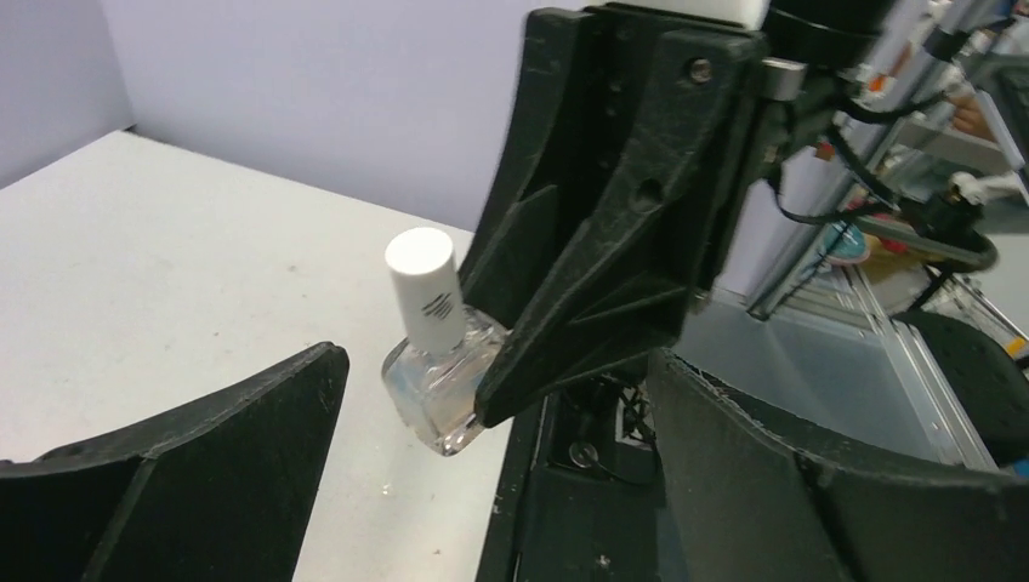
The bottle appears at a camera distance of 14 cm.
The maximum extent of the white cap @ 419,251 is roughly 3 cm.
